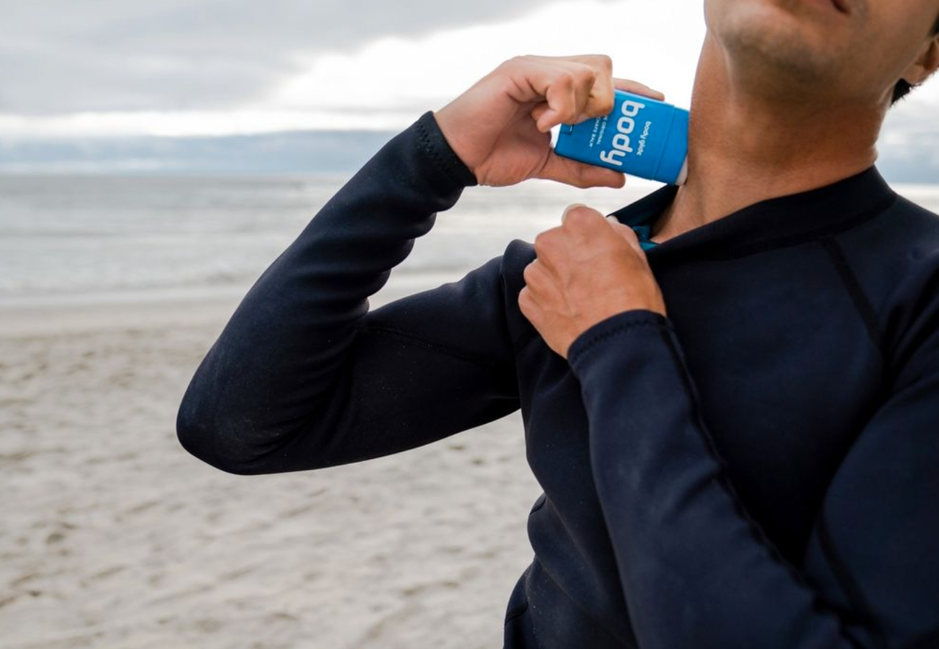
How long is the blue sunscreen stick in centimeters? Answer in JSON. -> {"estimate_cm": 9}
distance from the blue sunscreen stick at pixel (632, 139) to the wetsuit collar at pixel (767, 219) in centimeters? Answer in JSON. -> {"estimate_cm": 12}
Give me the width of the blue sunscreen stick, please. Report lengths in centimeters. Answer in JSON. -> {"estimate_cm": 6}
